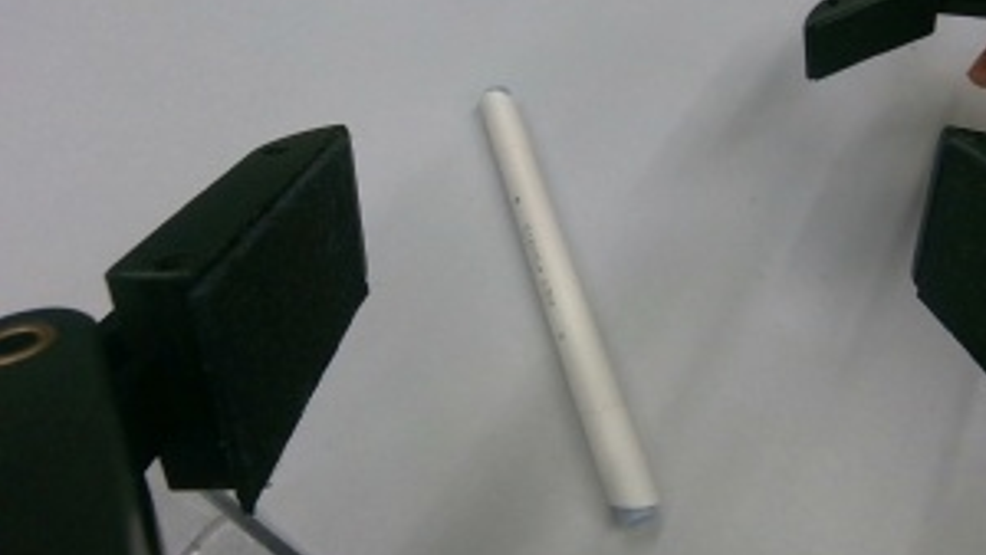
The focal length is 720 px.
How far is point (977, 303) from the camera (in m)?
0.091
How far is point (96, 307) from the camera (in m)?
0.205
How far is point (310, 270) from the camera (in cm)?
8.6
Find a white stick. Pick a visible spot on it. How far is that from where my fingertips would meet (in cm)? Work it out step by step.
Where the fingertips would meet: at (652, 210), depth ≈ 11.2 cm
White stick: at (606, 418), depth ≈ 19.2 cm
Forward = object depth − fingertip depth = 19.2 − 11.2 = 8.0 cm
Right of the fingertips ≈ -0.5 cm
Down from the fingertips ≈ 5.8 cm
Total distance = √(forward² + right² + down²) = √(8.0² + (-0.5)² + 5.8²) = 9.9 cm
